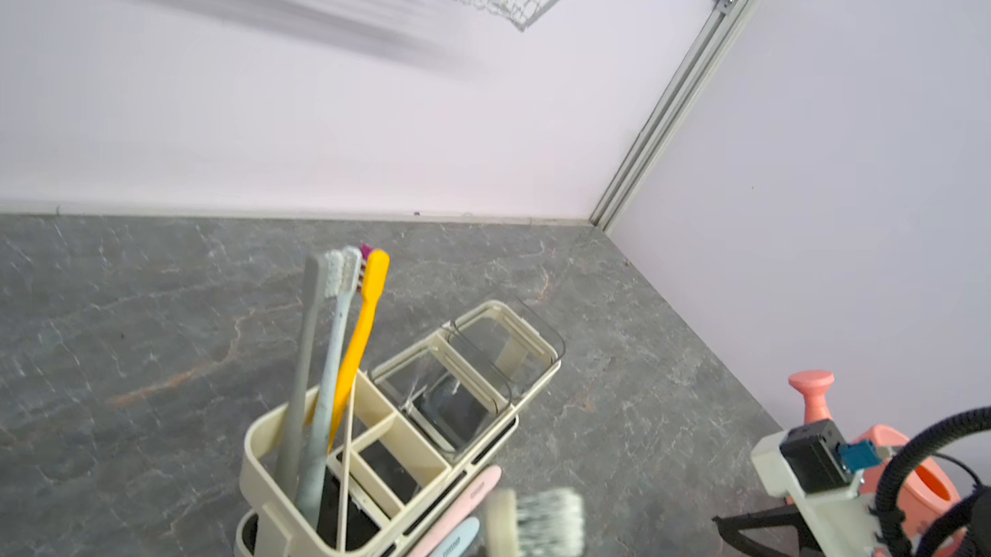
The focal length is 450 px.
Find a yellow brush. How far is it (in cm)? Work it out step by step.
Location: (375, 257)
Opposite edges: (343, 410), (379, 249)
Apparent span = √((379 − 343)² + (410 − 249)²) = 165 px
Real span ≈ 8.8 cm
Distance = focal length × real span / apparent span = 450 × 8.8 / 165 = 24.0 cm
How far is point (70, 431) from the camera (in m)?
0.28
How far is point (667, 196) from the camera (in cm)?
77.7
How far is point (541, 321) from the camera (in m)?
0.56
